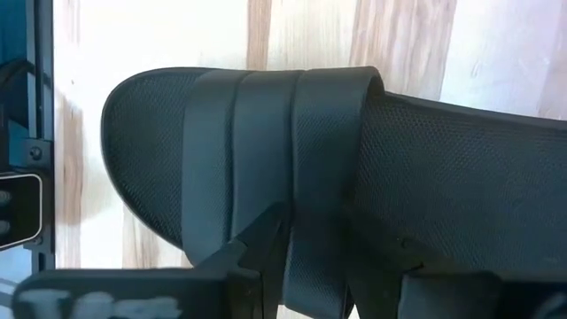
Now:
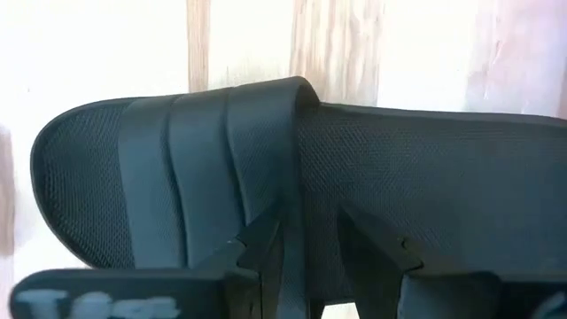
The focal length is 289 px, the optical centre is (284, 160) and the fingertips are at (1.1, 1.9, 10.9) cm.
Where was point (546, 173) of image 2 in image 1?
out of view
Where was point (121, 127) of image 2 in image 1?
[189, 98]
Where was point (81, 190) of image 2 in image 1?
[144, 158]
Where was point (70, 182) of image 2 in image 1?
[135, 148]
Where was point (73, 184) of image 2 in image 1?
[137, 151]
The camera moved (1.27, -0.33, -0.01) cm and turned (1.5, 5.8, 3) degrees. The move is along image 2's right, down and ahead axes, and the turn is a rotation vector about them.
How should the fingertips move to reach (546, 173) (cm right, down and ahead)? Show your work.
Match in image 1: out of view, so can't triangulate
Estimated depth ≈ 11.4 cm
Right of the camera ≈ 10.5 cm
Down from the camera ≈ 0.5 cm
From the fingertips = (right, down, depth) - fingertips = (10.5, 0.5, 11.4) - (1.1, 1.9, 10.9) = (9.4, -1.4, 0.5) cm
Between the fingers? no
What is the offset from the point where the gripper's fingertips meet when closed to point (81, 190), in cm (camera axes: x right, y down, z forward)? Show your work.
Match in image 1: (144, 158)
Lens distortion: small, but the parallax is too slight for a reliable depth
Estimated depth ≈ 13.4 cm
Right of the camera ≈ -9.6 cm
Down from the camera ≈ 1.4 cm
From the fingertips = (right, down, depth) - fingertips = (-9.6, 1.4, 13.4) - (1.1, 1.9, 10.9) = (-10.7, -0.5, 2.5) cm
Between the fingers? no
